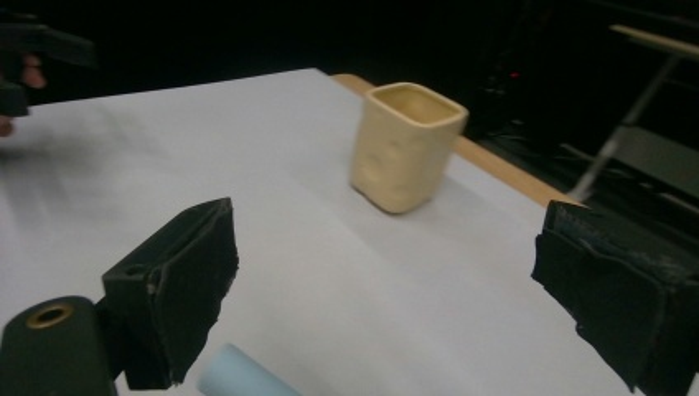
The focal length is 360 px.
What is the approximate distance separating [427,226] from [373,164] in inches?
3.51

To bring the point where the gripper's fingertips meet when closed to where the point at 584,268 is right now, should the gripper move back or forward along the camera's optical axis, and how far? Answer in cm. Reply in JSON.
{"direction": "back", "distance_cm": 3.7}

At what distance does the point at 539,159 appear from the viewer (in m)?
1.95

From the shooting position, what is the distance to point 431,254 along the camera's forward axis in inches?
13.80

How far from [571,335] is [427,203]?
185 mm

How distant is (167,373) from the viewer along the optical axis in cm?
6.6

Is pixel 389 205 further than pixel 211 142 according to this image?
No

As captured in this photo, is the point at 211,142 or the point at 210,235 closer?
the point at 210,235

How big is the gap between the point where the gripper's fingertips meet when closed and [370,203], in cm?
28.5

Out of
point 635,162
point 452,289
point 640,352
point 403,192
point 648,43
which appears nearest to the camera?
point 640,352

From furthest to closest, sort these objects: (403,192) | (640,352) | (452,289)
(403,192) → (452,289) → (640,352)

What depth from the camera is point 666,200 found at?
5.713 feet

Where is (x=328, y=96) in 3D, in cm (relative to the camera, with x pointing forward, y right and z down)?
(60.0, -3.3, -16.9)

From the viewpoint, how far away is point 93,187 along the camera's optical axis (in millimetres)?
345

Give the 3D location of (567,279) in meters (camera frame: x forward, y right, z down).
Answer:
(0.080, 0.049, 0.018)

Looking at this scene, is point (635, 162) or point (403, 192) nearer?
point (403, 192)

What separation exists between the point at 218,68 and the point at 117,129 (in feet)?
1.01

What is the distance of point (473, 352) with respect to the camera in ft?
0.91

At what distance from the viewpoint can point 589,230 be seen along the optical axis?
75mm

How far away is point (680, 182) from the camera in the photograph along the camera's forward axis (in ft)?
4.87

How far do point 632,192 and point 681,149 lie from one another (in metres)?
0.41

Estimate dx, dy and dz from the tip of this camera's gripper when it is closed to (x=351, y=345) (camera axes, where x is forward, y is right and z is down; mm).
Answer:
(151, -7, 102)

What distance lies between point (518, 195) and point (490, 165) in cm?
10.4

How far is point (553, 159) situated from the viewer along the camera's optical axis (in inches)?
75.96

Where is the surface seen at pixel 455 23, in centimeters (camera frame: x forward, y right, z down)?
(152.5, 45.7, -74.2)

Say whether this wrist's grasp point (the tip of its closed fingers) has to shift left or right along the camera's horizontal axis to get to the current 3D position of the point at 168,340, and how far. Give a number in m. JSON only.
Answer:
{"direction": "left", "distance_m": 0.041}

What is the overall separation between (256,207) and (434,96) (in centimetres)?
21.8
